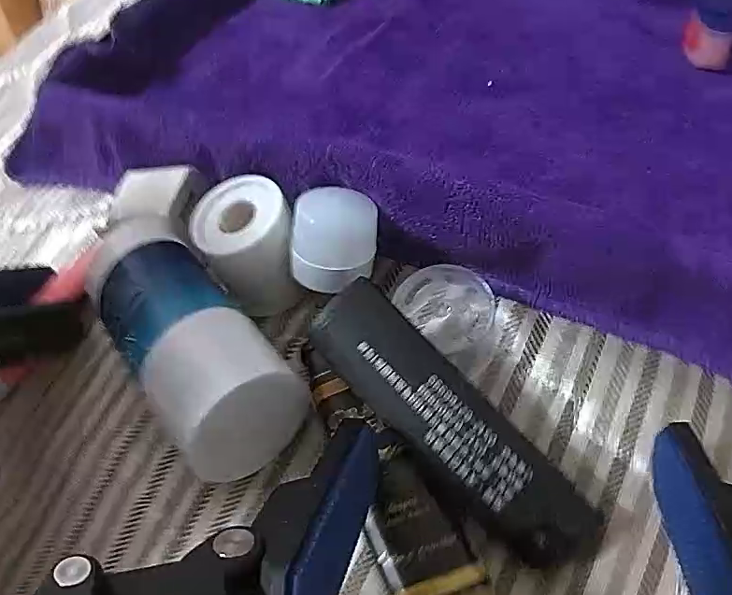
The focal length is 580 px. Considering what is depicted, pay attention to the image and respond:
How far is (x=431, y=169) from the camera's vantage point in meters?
0.141

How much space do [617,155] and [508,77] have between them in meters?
0.061

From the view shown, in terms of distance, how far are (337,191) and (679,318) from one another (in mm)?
94

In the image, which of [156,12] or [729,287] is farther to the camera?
[156,12]

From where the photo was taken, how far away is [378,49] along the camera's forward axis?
0.789ft

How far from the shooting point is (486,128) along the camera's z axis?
0.644 ft

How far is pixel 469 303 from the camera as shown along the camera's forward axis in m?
0.161

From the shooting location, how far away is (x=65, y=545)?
0.144 meters

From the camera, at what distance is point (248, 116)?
0.757ft

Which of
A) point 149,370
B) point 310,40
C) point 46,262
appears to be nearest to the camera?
point 149,370

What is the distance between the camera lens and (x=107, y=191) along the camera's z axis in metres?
0.231

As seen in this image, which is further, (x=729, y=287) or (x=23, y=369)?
(x=23, y=369)

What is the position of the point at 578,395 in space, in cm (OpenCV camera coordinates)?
(5.3, 2.5, 13.7)

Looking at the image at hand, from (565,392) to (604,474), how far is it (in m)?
0.024

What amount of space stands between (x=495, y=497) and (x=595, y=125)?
13.8 cm

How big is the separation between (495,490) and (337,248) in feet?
0.233

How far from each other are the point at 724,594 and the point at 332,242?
11.8cm

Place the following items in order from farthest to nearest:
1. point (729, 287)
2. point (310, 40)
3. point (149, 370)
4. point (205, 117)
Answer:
point (310, 40)
point (205, 117)
point (149, 370)
point (729, 287)

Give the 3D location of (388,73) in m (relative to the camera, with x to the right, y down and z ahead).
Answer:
(0.006, -0.093, 0.228)

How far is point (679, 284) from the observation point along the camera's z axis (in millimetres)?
116

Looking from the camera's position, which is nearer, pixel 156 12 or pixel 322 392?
pixel 322 392

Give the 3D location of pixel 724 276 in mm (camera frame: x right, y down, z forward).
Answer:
(78, -5, 108)

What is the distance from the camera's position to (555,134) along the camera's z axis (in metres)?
0.188
